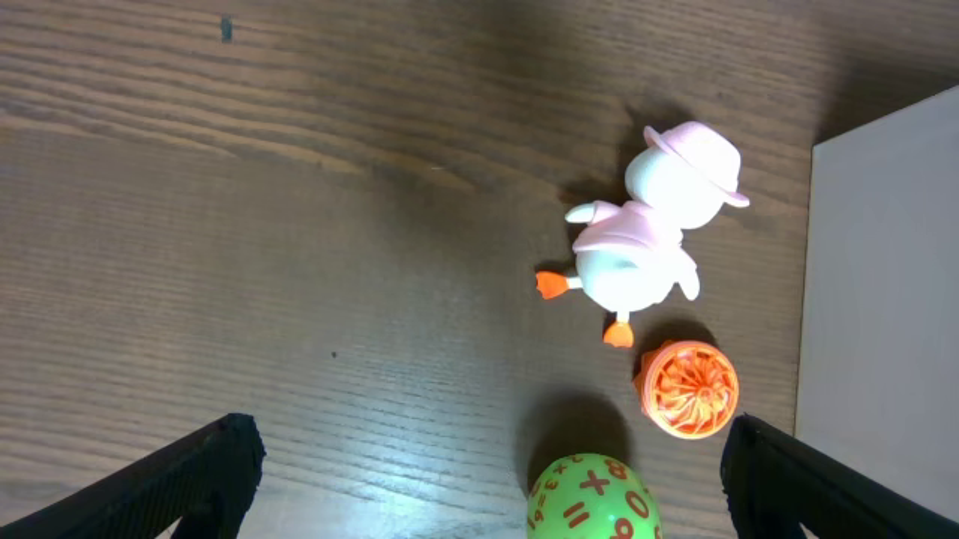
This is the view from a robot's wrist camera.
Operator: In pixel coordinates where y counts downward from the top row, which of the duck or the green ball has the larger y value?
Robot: the green ball
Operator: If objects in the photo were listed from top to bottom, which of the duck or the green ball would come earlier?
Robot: the duck
